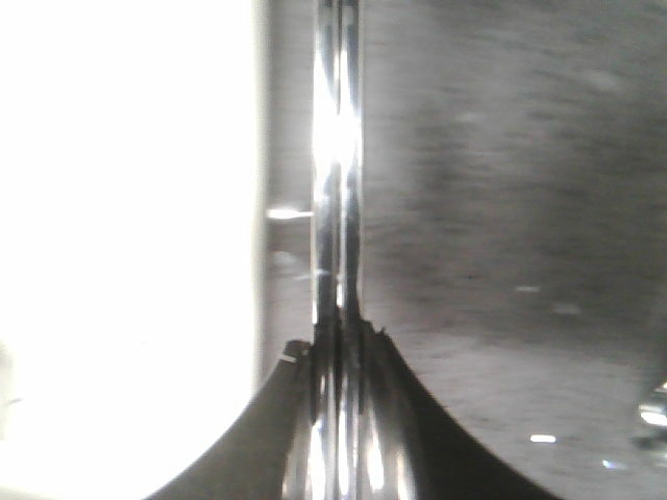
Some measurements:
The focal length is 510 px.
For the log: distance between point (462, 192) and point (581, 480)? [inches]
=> 4.3 inches
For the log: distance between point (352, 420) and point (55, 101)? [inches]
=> 5.6 inches
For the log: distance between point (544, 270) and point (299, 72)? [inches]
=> 3.9 inches
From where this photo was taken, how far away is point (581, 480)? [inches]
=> 7.0 inches
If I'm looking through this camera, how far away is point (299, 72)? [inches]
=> 6.2 inches
